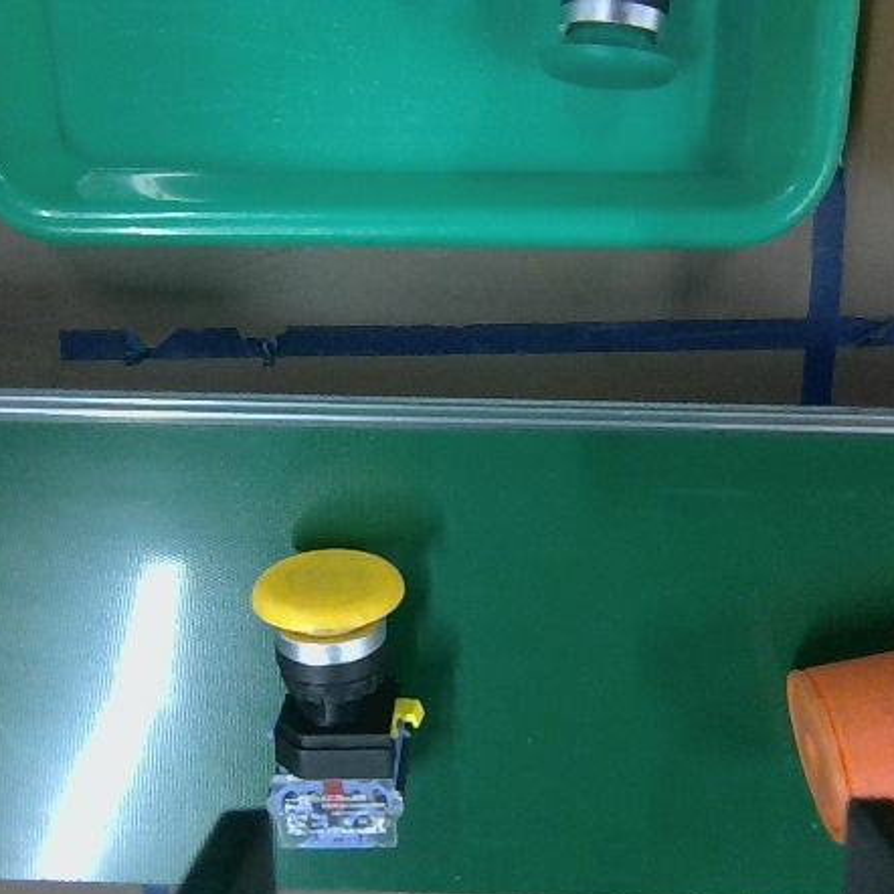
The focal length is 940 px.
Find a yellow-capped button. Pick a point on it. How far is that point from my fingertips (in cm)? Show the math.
Where the fingertips would meet: at (552, 824), depth ≈ 16.0 cm
Yellow-capped button: at (324, 591), depth ≈ 23.8 cm
Forward = object depth − fingertip depth = 23.8 − 16.0 = 7.8 cm
Right of the fingertips ≈ -5.2 cm
Down from the fingertips ≈ -3.1 cm
Distance = √(forward² + right² + down²) = √(7.8² + (-5.2)² + (-3.1)²) = 9.9 cm
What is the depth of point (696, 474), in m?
0.25
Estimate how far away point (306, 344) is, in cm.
30.8
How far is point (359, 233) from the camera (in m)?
0.27
